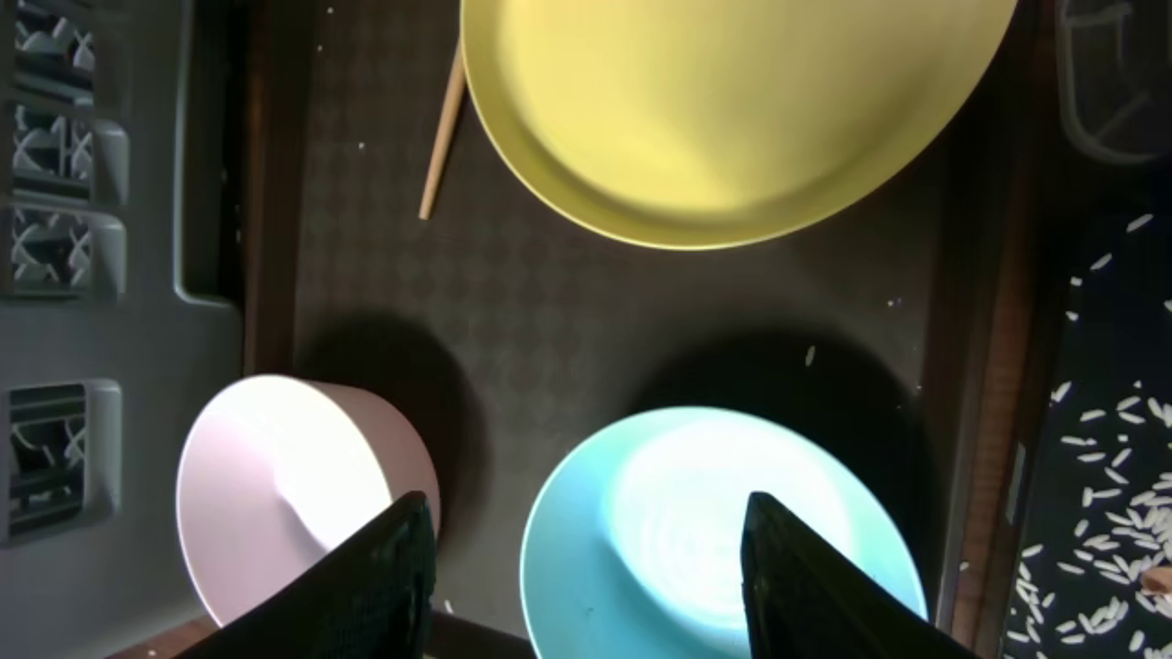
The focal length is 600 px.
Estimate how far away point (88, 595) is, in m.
0.253
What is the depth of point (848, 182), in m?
0.190
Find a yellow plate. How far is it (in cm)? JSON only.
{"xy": [698, 119], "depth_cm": 21.5}
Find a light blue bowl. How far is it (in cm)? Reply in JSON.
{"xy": [636, 518], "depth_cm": 22.8}
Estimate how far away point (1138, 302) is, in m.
0.174
